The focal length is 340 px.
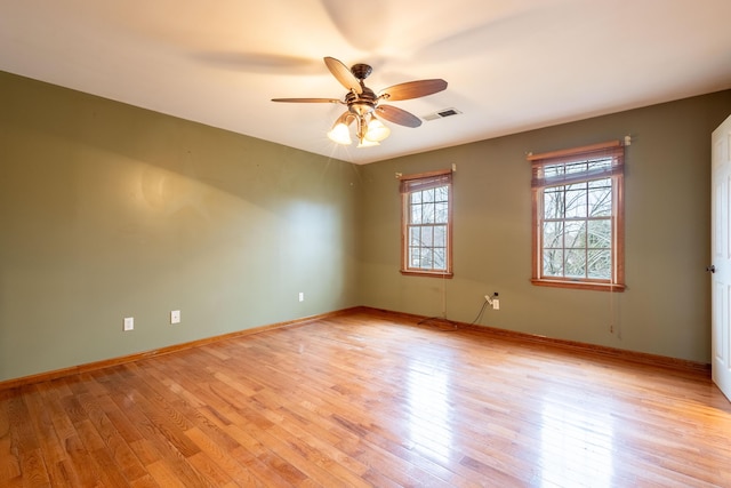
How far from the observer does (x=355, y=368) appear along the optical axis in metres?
3.14

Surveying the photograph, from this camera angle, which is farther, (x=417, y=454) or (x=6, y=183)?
(x=6, y=183)

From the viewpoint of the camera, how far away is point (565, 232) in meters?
3.87

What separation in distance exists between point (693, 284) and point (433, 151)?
3231 mm

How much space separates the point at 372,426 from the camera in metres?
2.15

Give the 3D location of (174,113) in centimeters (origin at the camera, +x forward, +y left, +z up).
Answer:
(360, 203, 138)

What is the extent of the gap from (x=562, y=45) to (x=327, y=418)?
2.99 meters

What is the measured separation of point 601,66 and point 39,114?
15.1ft

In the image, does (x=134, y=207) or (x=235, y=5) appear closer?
(x=235, y=5)

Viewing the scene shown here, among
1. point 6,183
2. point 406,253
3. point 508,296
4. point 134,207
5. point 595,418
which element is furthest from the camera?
point 406,253

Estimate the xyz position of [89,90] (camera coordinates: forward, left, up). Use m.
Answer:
(3.06, 2.49, 1.38)

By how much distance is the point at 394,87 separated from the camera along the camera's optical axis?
2.25 meters

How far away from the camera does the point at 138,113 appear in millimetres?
3412

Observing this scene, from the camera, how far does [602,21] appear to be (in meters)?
2.07

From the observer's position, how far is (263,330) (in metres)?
4.41

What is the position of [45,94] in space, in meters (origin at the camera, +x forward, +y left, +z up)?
(2.89, 2.74, 1.28)

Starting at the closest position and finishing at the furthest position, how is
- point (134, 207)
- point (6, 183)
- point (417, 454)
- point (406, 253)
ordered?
point (417, 454)
point (6, 183)
point (134, 207)
point (406, 253)

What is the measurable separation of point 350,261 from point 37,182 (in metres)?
3.86

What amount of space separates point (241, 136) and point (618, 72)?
388cm

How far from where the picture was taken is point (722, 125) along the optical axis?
2.62 m

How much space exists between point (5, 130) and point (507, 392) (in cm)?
450

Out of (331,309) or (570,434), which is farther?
(331,309)

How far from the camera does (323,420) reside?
224cm
